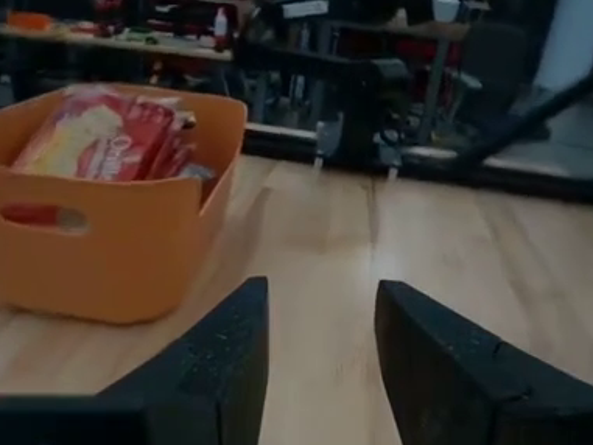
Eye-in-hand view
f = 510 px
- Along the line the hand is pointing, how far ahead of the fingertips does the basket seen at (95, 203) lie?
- Approximately 19.5 cm.
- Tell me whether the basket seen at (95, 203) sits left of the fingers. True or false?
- True.
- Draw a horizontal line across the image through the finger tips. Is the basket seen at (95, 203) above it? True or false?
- True.
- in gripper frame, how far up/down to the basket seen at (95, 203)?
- Down: 4.2 cm.
